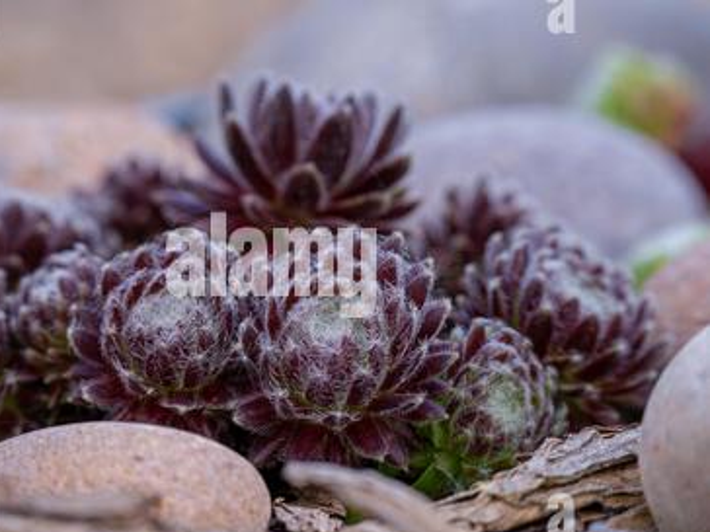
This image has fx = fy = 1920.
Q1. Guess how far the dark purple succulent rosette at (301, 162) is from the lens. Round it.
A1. 26 centimeters

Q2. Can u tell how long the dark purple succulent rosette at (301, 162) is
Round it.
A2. 3 centimeters

